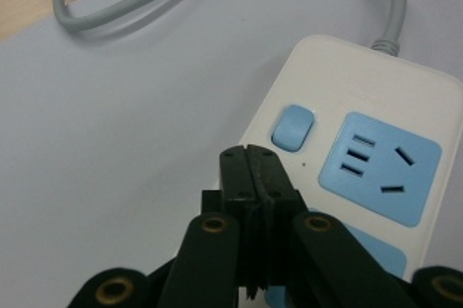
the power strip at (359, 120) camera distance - 122 mm
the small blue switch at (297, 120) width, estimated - 12 mm
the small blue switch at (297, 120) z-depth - 123 mm
